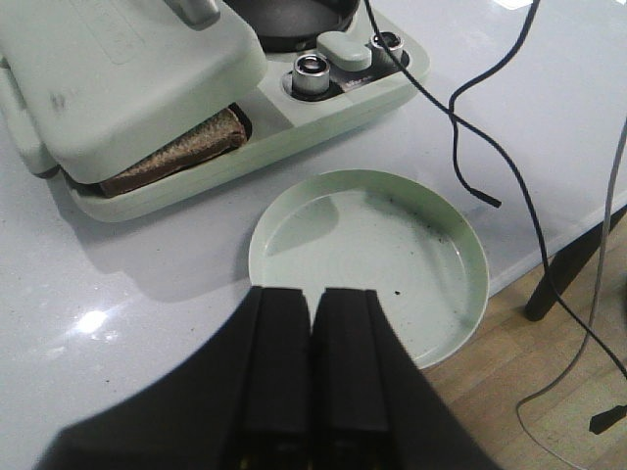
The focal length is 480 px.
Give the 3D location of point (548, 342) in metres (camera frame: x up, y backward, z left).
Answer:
(-0.319, -1.199, -0.579)

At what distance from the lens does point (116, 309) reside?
1.163 ft

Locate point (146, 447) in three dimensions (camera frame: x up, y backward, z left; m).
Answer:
(-0.030, -0.061, 0.021)

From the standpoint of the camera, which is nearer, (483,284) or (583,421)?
(483,284)

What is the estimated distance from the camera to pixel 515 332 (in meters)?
1.212

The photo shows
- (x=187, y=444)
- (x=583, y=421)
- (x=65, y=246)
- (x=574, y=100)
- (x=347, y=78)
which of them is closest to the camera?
(x=187, y=444)

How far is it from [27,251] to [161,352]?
14.3 cm

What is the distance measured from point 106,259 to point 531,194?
14.64 inches

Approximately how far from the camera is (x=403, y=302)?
363 mm

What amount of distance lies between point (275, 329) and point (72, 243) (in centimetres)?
34.7

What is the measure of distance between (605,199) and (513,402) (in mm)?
815

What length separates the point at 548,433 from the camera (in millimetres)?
1063

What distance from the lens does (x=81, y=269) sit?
14.70 inches

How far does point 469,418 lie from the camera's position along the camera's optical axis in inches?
42.19

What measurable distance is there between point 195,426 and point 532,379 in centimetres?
124.9

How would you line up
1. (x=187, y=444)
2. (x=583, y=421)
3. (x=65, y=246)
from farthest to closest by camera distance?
(x=583, y=421), (x=65, y=246), (x=187, y=444)

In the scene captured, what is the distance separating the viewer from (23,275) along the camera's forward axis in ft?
1.208

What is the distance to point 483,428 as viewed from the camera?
3.478 ft

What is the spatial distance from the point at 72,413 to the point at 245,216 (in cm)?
18.8

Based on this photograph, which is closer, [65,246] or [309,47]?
[65,246]

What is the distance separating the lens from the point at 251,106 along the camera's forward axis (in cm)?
41.2

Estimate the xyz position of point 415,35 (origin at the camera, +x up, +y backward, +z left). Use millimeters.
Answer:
(218, -593, -125)

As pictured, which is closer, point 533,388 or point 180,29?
point 180,29
